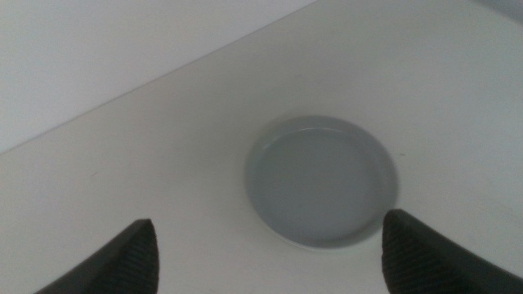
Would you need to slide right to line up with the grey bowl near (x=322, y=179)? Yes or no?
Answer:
yes
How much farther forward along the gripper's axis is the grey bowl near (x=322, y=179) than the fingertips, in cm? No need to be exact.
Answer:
35 centimeters
